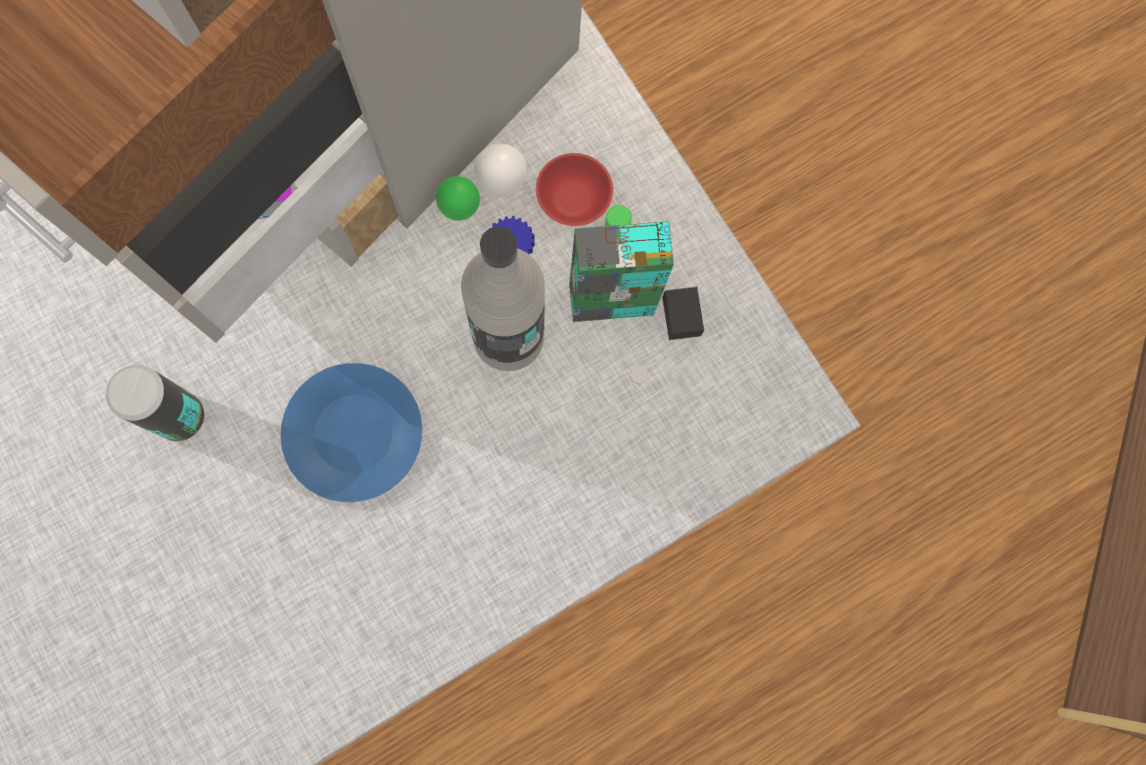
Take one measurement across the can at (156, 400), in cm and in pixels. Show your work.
Actual size ≈ 5.0 cm
Edges: (143, 427), (167, 379)
Apparent size = √((167 - 143)² + (427 - 379)²) = 54 px
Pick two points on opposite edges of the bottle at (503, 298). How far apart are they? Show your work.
Actual size ≈ 7.3 cm
Edges: (463, 298), (544, 298)
Apparent size = 544 - 463 = 81 px
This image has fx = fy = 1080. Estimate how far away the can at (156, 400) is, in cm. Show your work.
Depth = focal length · actual size / apparent size = 1080 · 5.0 / 54 = 100.0 cm
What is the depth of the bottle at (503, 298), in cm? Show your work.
Depth = focal length · actual size / apparent size = 1080 · 7.3 / 81 = 97.3 cm
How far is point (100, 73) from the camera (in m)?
0.797
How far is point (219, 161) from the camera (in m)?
0.918
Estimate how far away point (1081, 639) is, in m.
1.908
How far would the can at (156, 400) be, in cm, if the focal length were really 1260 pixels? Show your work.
Depth = focal length · actual size / apparent size = 1260 · 5.0 / 54 = 116.7 cm
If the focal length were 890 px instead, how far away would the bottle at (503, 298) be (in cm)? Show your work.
Depth = focal length · actual size / apparent size = 890 · 7.3 / 81 = 80.2 cm
